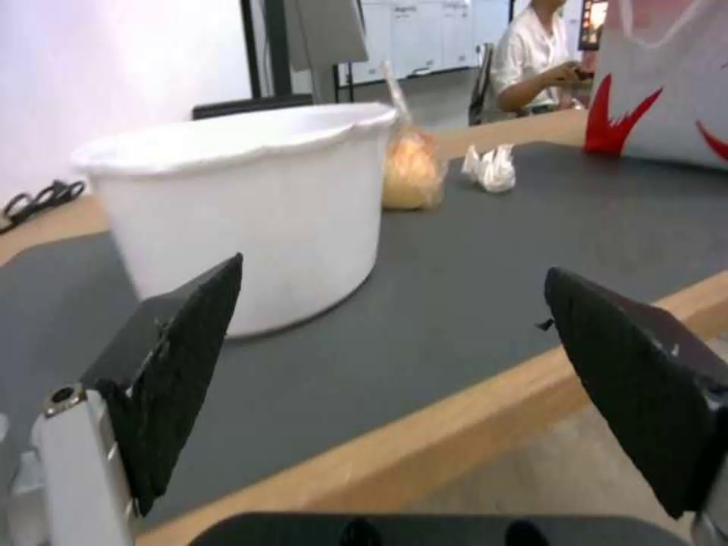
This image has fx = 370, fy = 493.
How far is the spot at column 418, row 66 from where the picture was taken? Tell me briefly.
Somewhere near 306.0 centimetres.

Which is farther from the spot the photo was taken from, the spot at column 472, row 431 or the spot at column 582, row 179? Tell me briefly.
the spot at column 582, row 179

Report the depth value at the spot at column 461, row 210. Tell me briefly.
Approximately 39.3 centimetres.

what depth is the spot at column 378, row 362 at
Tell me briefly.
Roughly 20.7 centimetres.

